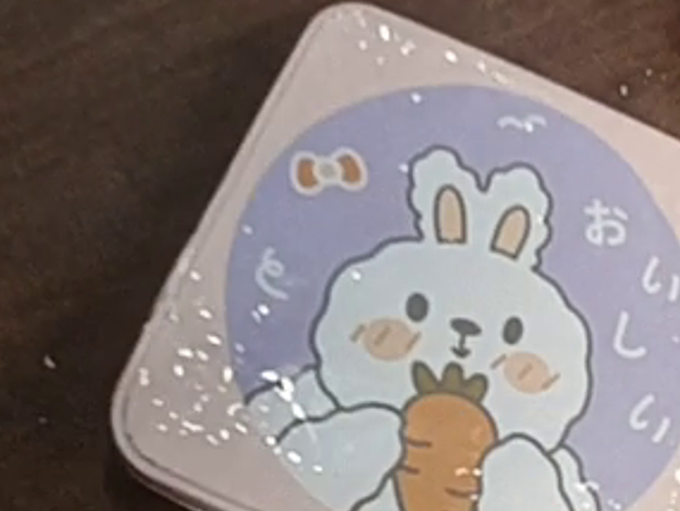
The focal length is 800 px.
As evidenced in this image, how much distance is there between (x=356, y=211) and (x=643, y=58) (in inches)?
8.04

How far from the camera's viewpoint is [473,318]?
251mm

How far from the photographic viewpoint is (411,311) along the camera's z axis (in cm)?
24.9

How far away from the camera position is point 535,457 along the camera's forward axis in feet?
0.774

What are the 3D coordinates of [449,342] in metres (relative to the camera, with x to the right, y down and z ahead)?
(0.034, 0.027, 0.247)

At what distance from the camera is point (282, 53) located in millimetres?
343

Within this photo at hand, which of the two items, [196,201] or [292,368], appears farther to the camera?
[196,201]

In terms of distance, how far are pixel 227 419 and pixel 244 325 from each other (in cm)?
2.9

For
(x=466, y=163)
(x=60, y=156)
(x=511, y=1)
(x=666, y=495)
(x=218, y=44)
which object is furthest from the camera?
(x=511, y=1)

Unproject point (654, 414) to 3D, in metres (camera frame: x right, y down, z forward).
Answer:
(0.102, 0.053, 0.245)

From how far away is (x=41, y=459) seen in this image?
0.870ft

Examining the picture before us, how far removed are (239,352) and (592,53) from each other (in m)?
0.240

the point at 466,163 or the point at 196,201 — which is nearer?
the point at 466,163

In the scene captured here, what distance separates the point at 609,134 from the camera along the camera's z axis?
0.921 ft

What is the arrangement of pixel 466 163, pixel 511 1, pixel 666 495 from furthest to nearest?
pixel 511 1
pixel 466 163
pixel 666 495

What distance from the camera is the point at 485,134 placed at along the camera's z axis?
10.86 inches

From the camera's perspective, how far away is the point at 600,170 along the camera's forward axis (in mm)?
276

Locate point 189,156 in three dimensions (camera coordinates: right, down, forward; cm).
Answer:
(-6.0, -3.9, 31.7)

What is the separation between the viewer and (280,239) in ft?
0.819

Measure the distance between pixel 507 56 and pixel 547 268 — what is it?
13.9 cm

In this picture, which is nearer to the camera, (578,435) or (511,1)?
(578,435)

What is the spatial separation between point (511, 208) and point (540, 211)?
0.41 inches

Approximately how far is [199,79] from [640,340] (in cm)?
20.5
